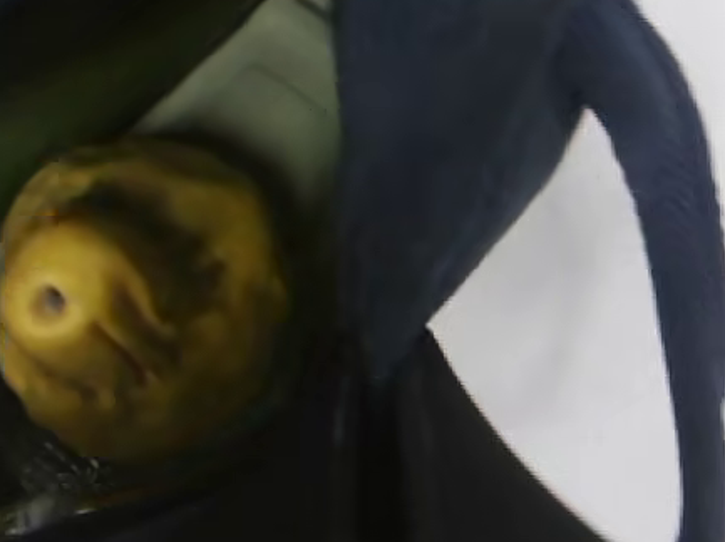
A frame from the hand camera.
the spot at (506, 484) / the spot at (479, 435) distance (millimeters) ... 10
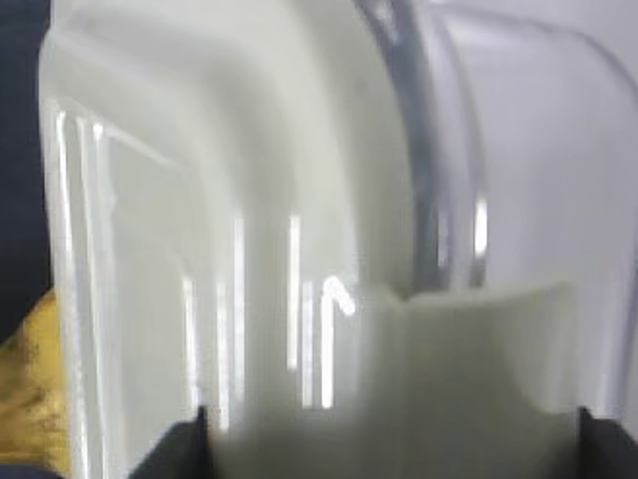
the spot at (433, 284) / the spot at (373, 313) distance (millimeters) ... 7
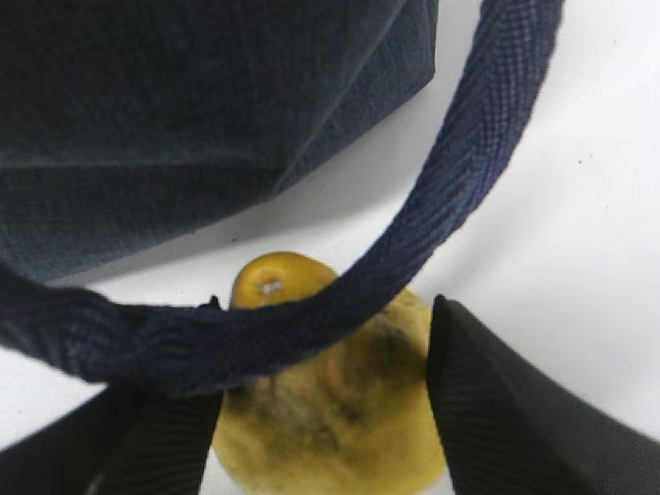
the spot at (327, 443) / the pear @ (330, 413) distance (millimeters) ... 7
